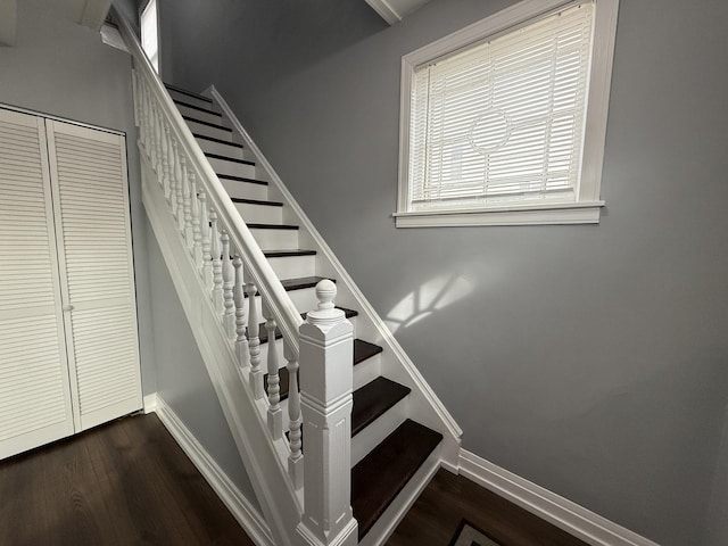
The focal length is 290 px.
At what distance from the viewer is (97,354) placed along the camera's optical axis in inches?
74.4

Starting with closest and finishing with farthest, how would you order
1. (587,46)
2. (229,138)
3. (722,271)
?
(722,271), (587,46), (229,138)

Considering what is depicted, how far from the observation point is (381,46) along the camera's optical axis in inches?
66.3

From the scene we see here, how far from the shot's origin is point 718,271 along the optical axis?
3.11ft

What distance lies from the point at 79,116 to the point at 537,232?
2.60 metres

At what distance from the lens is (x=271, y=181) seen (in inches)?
95.4

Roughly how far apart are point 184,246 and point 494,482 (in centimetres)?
198

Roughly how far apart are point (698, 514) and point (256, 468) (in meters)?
1.64

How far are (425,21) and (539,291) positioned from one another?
1.46 metres

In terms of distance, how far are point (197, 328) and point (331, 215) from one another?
1.08m

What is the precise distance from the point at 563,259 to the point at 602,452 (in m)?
0.80

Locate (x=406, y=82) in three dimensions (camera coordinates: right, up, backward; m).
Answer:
(0.23, 1.04, -1.58)

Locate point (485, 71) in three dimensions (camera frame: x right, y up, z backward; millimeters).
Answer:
(574, 956, -1381)

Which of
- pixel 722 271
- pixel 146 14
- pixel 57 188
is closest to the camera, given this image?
pixel 722 271

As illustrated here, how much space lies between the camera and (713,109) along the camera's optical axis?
3.04ft

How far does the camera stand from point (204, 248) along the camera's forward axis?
1382mm

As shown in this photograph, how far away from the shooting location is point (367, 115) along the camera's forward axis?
1.79m

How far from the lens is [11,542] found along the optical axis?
48.0 inches

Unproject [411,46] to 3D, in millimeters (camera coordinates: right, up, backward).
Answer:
(252, 1212, -1558)

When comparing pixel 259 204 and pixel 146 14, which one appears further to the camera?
pixel 146 14

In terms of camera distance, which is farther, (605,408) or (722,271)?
(605,408)

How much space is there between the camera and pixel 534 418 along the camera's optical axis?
1.35 metres

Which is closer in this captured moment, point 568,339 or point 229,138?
point 568,339
